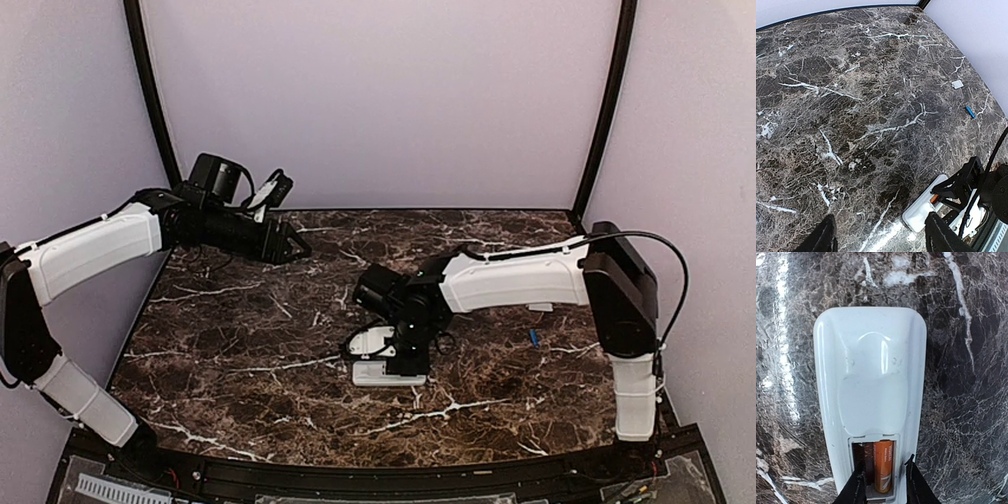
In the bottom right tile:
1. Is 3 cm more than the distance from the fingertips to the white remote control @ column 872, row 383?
Nope
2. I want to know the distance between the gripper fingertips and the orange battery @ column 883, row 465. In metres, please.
0.011
